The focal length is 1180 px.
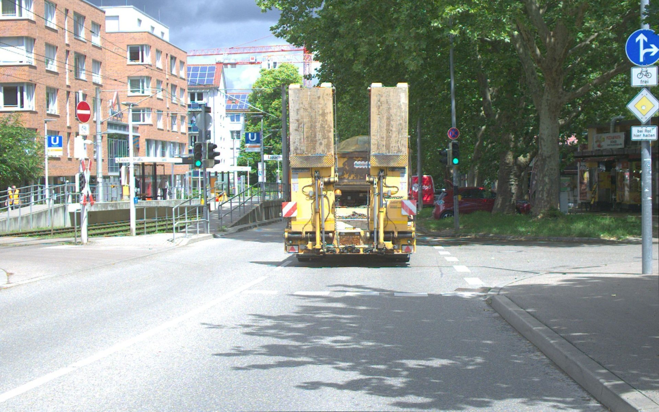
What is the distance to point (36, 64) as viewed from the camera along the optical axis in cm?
7175

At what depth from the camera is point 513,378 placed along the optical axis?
9680 mm

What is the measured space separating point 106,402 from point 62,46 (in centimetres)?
7095

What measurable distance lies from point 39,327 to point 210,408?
513cm

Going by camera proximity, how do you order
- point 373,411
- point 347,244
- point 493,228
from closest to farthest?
point 373,411
point 347,244
point 493,228

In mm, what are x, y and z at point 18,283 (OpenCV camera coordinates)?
(-4826, 1271, 18383)

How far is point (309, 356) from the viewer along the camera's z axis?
1083cm

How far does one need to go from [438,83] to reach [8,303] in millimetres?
40312

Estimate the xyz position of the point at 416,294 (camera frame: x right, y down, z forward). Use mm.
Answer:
(1321, 1365, 17402)

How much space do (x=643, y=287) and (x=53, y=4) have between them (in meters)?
62.8

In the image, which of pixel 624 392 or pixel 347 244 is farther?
pixel 347 244

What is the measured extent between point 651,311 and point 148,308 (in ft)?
20.5

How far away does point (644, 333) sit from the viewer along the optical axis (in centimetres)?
1122

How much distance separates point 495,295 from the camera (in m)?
17.3

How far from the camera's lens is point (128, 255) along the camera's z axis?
88.0 ft

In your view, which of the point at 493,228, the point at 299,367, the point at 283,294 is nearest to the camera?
the point at 299,367

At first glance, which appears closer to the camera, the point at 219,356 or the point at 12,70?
the point at 219,356

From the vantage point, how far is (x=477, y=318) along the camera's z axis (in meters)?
14.1

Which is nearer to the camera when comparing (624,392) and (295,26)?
(624,392)

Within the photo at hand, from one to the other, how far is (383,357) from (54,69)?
218 ft

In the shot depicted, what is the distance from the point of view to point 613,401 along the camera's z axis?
8.15m

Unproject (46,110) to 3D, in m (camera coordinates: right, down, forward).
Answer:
(-17.38, -5.63, 72.87)

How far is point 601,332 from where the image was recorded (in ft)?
37.5
